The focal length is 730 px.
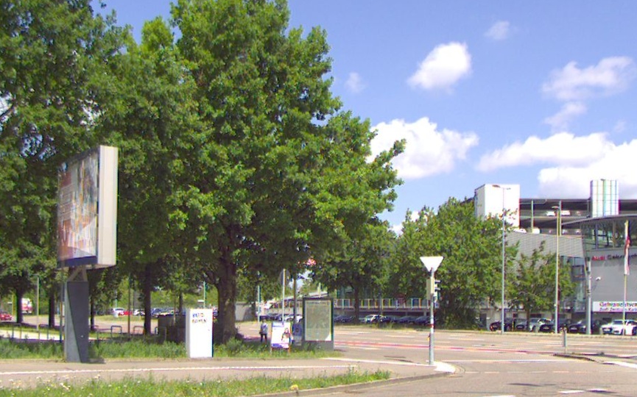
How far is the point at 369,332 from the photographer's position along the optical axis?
51.2 m

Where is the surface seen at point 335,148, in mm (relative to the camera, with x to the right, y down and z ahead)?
(632, -1889, 29467)

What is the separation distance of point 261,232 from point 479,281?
131 ft

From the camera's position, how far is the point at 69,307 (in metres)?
19.0

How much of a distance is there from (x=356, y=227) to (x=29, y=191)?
564 inches

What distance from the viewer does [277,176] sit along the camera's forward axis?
27.8 m

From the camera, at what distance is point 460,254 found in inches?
2779

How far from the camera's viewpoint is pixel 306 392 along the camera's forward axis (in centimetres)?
1372

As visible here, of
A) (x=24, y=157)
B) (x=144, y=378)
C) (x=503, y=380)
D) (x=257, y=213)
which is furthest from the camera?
(x=257, y=213)

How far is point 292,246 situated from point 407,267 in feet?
134

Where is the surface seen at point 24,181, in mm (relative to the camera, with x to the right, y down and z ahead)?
(-8966, -540, 21625)

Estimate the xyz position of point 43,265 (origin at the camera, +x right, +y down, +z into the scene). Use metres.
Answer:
(-22.66, 5.17, 57.83)

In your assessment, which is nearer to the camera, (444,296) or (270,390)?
(270,390)

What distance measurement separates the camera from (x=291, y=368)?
57.8ft

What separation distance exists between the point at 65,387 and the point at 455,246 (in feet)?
200

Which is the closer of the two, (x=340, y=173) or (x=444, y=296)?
(x=340, y=173)

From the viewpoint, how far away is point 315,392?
13676 millimetres

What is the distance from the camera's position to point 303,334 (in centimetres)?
3192

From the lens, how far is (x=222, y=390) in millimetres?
12597

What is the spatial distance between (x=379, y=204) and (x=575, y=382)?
589 inches

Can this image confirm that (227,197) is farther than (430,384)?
Yes

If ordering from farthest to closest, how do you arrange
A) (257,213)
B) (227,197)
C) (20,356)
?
(257,213), (227,197), (20,356)

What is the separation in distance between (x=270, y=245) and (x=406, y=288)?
164 feet
